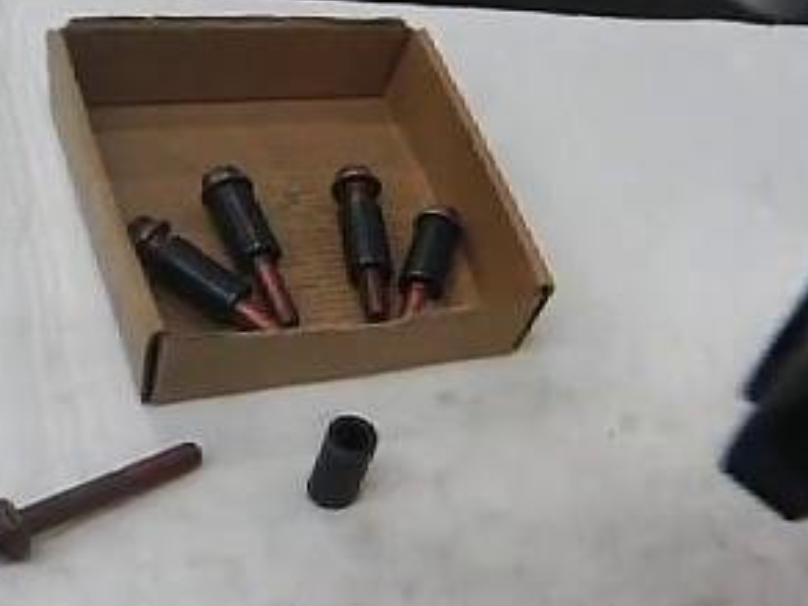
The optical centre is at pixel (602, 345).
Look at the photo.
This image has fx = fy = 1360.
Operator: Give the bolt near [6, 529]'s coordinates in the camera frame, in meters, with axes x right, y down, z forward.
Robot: -0.181, 0.056, 0.417
